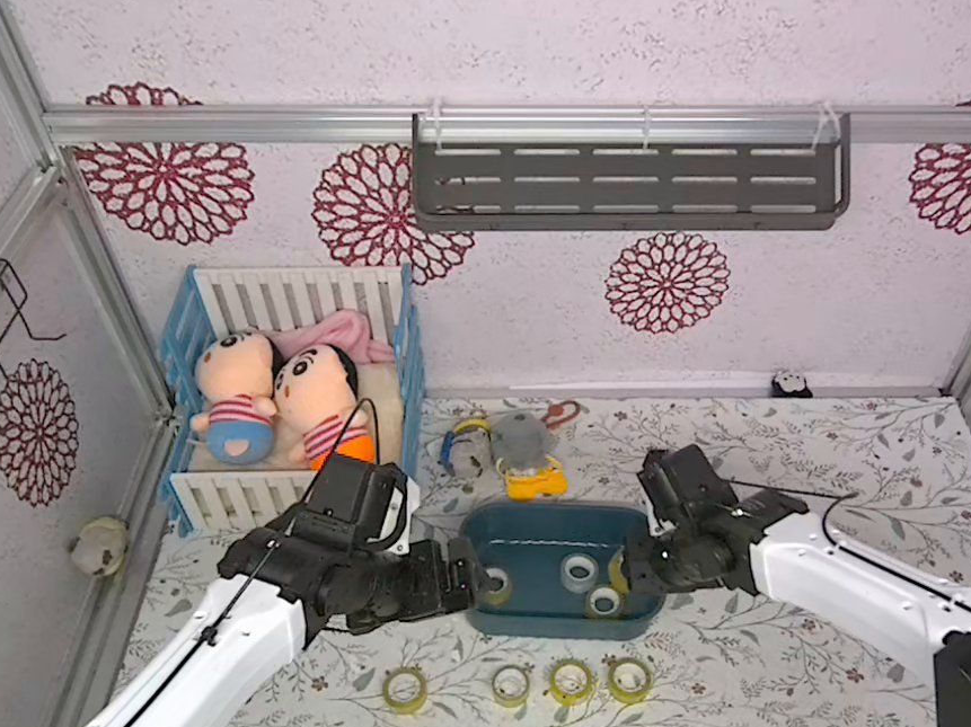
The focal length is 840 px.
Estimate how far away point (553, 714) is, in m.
0.932
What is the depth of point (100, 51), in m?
0.904
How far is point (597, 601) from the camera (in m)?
1.009
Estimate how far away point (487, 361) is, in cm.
125.0
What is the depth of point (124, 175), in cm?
101.3
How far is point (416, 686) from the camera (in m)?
0.936
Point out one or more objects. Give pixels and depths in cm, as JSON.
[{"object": "large yellow tape roll", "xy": [405, 691], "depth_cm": 94.5}, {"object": "blue plush doll", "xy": [237, 372], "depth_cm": 107.4}, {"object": "pink blanket", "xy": [351, 330], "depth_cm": 112.6}, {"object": "grey plush toy blue straps", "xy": [467, 448], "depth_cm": 111.2}]
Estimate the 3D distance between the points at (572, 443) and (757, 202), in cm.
40.8
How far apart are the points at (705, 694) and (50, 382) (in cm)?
85.3
